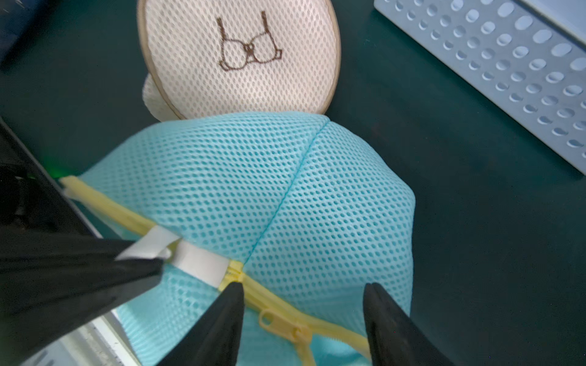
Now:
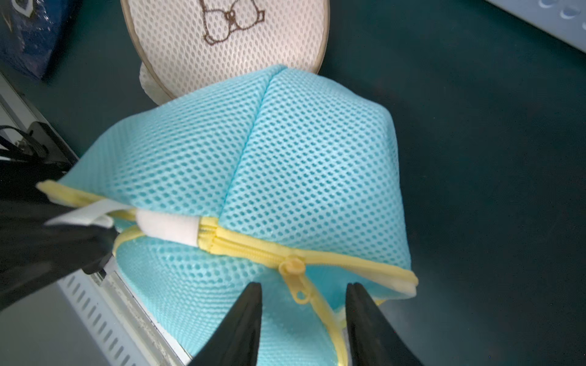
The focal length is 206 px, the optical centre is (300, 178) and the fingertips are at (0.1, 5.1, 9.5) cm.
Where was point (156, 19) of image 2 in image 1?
[173, 38]
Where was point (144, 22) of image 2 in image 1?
[160, 38]
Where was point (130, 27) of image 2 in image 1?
[143, 41]
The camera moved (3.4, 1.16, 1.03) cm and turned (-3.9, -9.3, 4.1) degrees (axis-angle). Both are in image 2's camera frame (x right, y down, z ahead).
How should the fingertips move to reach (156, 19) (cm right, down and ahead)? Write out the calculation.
Same point in image 1: (173, 38)
Lens distortion: small
Without the rotation = (173, 38) rotated by (3.9, 9.3, -4.1) degrees = (201, 38)
Parallax in x = 201 - 156 = 45 px
Pixels from centre = 201 - 300 = -99 px
Depth = (focal length × move right - pixels from centre × move ahead) / parallax = (206 × 3.4 - (-99) × 1.03) / 45 = (700.4 - (-101.97)) / 45 = 802.37 / 45 = 17.8 cm
Right of the camera ≈ -12.5 cm
Down from the camera ≈ -12.8 cm
From the fingertips = (right, down, depth) - fingertips = (-12.5, -12.8, 17.8) - (0.1, 5.1, 9.5) = (-12.6, -17.9, 8.3) cm
If I closed now, would that point be between the fingertips? no
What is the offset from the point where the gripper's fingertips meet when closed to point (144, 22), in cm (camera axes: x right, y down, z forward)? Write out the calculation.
Same point in image 1: (160, 38)
Lens distortion: small
Without the rotation = (160, 38) rotated by (3.9, 9.3, -4.1) degrees = (190, 40)
Parallax in x = 190 - 144 = 46 px
Pixels from centre = 190 - 300 = -110 px
Depth = (focal length × move right - pixels from centre × move ahead) / parallax = (206 × 3.4 - (-110) × 1.03) / 46 = (700.4 - (-113.3)) / 46 = 813.7 / 46 = 17.7 cm
Right of the camera ≈ -13.5 cm
Down from the camera ≈ -12.5 cm
From the fingertips = (right, down, depth) - fingertips = (-13.5, -12.5, 17.7) - (0.1, 5.1, 9.5) = (-13.6, -17.6, 8.2) cm
If I closed now, would that point be between the fingertips? no
